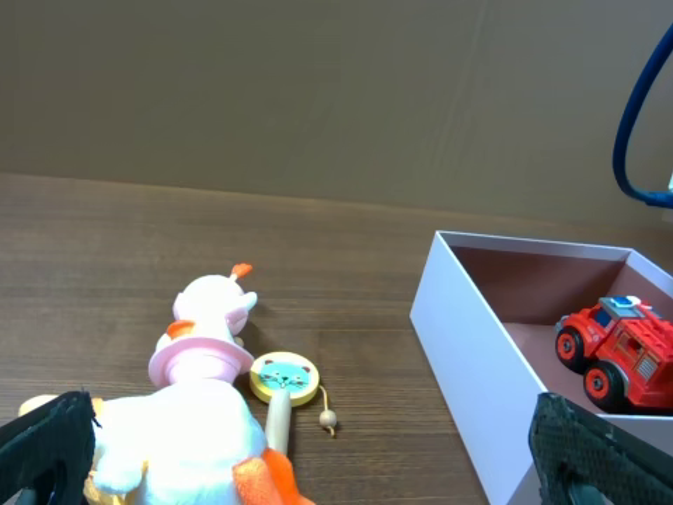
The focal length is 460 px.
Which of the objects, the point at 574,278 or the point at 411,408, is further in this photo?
the point at 574,278

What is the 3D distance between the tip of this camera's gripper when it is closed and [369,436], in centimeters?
22.7

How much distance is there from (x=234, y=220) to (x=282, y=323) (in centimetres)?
19.3

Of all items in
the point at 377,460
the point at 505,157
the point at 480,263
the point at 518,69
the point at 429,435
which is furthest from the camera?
the point at 505,157

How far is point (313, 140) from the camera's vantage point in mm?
596

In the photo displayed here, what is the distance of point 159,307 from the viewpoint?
0.380 meters

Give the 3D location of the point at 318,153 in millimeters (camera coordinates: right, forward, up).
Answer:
(-24, 606, 131)

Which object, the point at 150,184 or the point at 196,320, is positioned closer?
the point at 196,320

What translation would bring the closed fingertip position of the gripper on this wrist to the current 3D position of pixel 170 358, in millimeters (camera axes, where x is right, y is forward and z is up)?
(-98, 184, -32)

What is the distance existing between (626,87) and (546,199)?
0.572 feet

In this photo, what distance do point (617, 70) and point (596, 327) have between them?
1.323 ft

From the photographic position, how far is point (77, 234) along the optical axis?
0.458 m

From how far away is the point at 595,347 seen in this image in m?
0.372

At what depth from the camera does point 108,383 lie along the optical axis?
30.2 cm

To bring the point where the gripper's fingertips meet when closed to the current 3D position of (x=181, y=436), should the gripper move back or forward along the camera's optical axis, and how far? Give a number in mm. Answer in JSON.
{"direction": "forward", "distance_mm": 96}

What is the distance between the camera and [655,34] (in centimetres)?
58.6

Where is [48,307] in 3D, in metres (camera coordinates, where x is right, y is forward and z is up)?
(-0.235, 0.357, -0.045)

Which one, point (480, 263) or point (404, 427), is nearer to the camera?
point (404, 427)

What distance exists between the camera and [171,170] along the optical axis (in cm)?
58.8

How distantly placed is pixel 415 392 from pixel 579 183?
1.639ft

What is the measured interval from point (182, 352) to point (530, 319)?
0.331 metres

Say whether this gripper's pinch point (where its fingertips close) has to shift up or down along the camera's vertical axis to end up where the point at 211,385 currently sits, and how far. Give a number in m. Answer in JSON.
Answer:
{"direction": "down", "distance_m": 0.033}

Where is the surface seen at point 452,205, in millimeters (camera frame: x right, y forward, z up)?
(168, 676, 69)

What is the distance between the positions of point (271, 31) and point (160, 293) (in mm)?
327

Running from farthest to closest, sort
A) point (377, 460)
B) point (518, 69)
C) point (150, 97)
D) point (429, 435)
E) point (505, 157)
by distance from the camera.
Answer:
1. point (505, 157)
2. point (518, 69)
3. point (150, 97)
4. point (429, 435)
5. point (377, 460)

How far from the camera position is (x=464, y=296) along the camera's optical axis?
0.321 meters

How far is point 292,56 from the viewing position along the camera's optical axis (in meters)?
0.539
